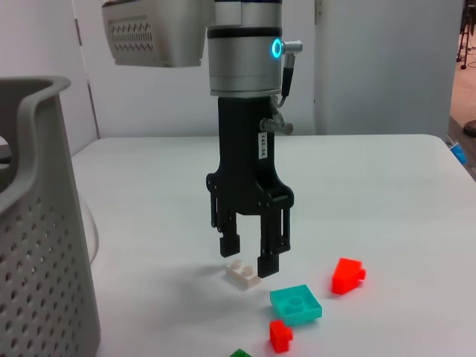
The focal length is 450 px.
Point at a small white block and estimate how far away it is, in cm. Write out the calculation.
Pixel: (243, 273)
Edges: (238, 280), (249, 265)
Apparent size = √((249 − 238)² + (280 − 265)²) = 19 px
Physical size ≈ 1.7 cm
Depth = focal length × physical size / apparent size = 450 × 1.7 / 19 = 40.3 cm
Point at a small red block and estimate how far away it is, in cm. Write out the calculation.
Pixel: (349, 273)
Edges: (345, 293), (352, 260)
Apparent size = √((352 − 345)² + (293 − 260)²) = 34 px
Physical size ≈ 3.0 cm
Depth = focal length × physical size / apparent size = 450 × 3.0 / 34 = 39.7 cm
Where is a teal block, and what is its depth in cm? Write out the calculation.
Pixel: (294, 304)
Edges: (274, 310), (317, 301)
Apparent size = √((317 − 274)² + (310 − 301)²) = 44 px
Physical size ≈ 3.4 cm
Depth = focal length × physical size / apparent size = 450 × 3.4 / 44 = 34.8 cm
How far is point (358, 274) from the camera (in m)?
0.380
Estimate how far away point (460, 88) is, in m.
3.944
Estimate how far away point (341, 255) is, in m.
0.429
